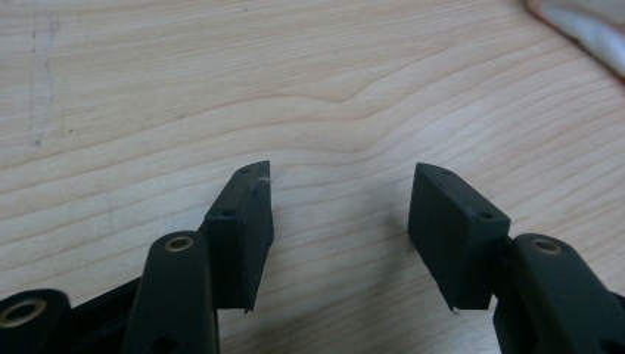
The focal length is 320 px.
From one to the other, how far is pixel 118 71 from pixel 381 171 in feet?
0.411

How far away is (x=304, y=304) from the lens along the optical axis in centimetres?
10.1

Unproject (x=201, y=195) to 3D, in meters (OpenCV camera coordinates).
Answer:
(-0.041, 0.007, 0.118)

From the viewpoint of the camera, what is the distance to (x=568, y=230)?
112mm

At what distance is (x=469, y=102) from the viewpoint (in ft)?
0.449

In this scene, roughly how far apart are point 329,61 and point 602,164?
0.118m

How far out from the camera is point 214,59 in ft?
0.486

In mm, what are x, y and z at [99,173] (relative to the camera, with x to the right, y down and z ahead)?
(-82, -2, 122)

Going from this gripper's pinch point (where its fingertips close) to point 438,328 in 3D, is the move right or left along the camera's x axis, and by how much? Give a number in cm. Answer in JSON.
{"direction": "right", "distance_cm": 2.9}

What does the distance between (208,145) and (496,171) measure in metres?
0.112

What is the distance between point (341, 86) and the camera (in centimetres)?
14.1

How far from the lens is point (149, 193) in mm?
118

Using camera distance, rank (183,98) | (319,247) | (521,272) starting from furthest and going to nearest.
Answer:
1. (183,98)
2. (319,247)
3. (521,272)

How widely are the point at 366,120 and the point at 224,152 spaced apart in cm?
5.9

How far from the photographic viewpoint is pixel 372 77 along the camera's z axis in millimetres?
143

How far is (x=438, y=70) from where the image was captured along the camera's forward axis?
0.477 ft

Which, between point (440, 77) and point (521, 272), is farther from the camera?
point (440, 77)

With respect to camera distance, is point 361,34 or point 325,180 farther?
point 361,34

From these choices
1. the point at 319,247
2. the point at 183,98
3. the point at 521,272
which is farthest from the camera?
the point at 183,98

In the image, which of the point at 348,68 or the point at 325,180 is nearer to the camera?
the point at 325,180

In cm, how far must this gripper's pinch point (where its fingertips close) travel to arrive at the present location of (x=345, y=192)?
0.6

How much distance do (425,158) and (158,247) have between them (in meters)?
0.098

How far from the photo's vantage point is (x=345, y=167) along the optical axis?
0.403ft

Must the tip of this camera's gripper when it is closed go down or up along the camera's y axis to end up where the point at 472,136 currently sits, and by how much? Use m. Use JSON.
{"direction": "up", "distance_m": 0.024}

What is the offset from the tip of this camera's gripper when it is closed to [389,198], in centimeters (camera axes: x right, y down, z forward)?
(1.9, 0.0, 0.4)

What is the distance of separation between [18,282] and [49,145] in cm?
5.3

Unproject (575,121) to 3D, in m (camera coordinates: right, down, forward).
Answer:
(0.110, -0.023, 0.132)
